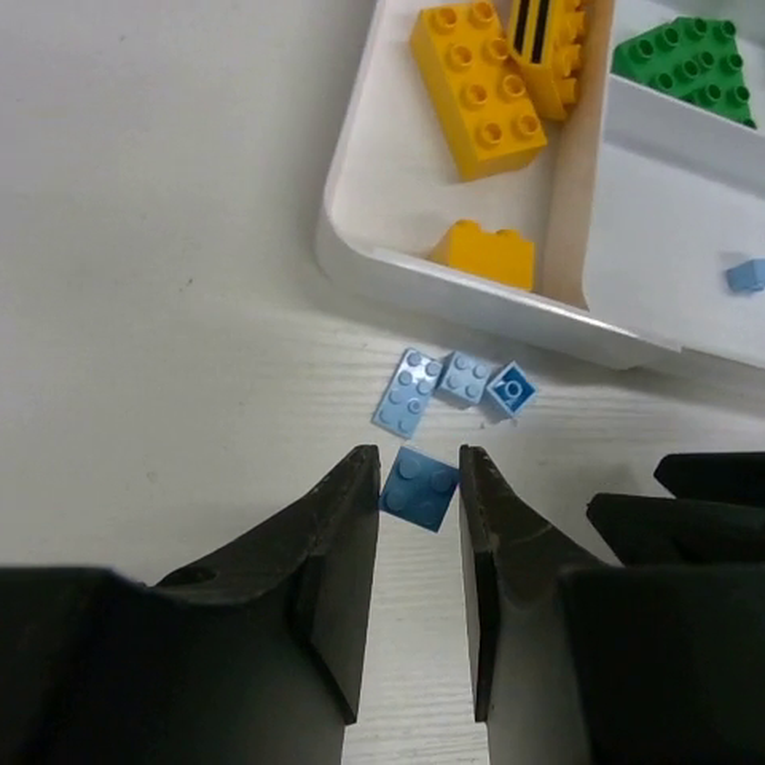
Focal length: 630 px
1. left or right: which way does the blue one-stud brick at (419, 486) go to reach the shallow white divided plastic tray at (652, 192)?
Right.
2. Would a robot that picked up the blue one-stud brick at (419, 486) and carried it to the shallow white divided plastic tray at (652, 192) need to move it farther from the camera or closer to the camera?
Farther.
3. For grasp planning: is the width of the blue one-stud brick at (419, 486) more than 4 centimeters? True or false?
False.
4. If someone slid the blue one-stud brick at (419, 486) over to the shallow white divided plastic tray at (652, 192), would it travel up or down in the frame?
Up.
